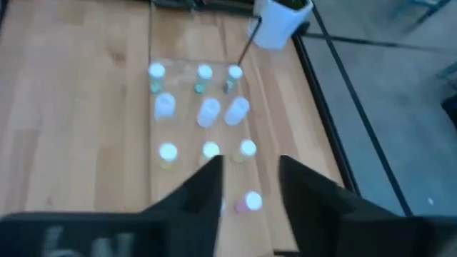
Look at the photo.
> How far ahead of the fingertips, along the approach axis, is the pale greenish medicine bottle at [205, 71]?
35.1 cm
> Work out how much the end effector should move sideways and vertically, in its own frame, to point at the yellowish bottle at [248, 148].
right by 2.2 cm, down by 11.6 cm
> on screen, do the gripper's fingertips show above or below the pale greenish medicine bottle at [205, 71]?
below
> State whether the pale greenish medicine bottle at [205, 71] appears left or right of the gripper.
left
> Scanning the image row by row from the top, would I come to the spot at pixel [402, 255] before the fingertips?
no
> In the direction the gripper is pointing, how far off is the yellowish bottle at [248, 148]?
25.9 cm
